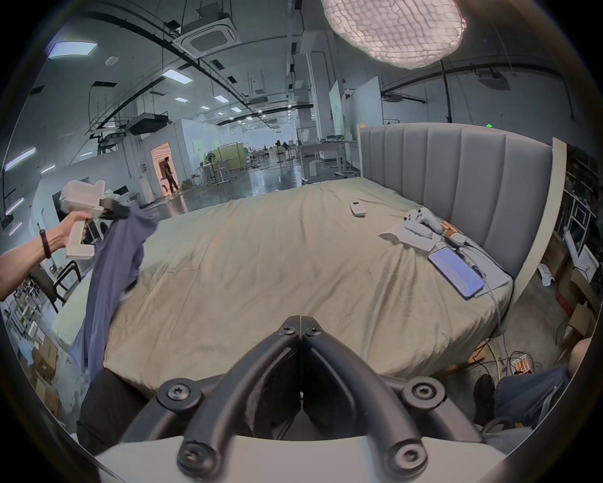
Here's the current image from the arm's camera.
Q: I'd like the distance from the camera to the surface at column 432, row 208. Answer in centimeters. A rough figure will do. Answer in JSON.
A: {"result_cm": 58}
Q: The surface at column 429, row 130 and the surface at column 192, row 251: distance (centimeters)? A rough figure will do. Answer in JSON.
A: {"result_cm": 102}
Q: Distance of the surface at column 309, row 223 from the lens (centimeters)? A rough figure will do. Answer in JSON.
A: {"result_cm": 66}
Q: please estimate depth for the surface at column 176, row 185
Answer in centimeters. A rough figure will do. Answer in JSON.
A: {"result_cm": 595}
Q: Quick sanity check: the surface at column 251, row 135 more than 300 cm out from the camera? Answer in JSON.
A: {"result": true}
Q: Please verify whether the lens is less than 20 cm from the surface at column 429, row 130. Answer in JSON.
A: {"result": false}
